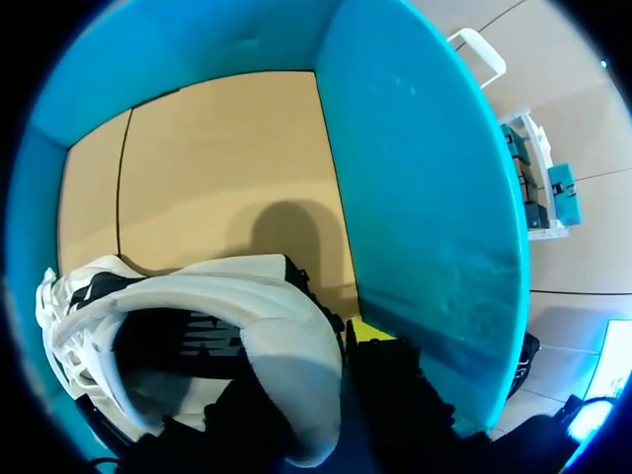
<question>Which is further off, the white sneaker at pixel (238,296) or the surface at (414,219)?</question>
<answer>surface at (414,219)</answer>
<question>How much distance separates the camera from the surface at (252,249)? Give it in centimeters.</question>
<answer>14.9</answer>
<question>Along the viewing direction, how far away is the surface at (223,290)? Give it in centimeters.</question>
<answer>7.2</answer>
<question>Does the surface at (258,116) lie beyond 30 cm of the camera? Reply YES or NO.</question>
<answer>NO</answer>
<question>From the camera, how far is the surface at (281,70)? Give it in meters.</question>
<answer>0.158</answer>
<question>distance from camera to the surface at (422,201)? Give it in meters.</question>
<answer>0.085</answer>
